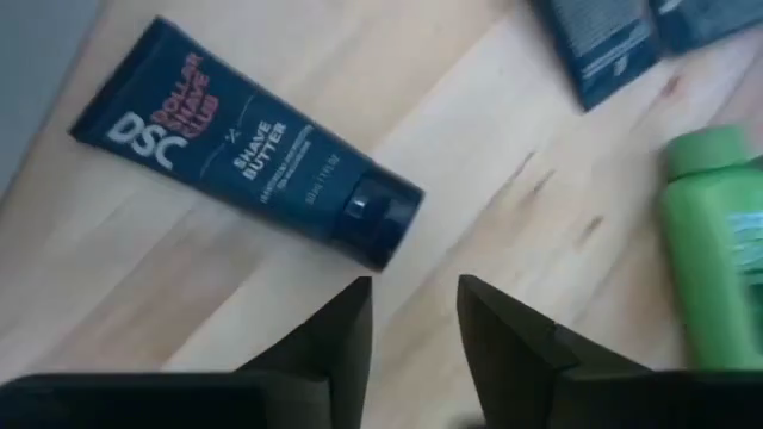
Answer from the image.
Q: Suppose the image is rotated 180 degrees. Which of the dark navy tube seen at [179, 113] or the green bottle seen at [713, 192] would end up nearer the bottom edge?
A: The dark navy tube.
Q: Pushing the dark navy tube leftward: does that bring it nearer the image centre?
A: No.
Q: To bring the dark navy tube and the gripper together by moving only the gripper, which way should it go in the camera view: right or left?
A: Left.
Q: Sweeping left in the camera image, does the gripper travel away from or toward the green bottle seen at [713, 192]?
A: Away from.
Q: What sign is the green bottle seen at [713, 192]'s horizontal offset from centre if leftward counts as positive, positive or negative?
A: Negative.
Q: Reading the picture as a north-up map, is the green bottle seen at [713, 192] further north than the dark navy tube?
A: No.
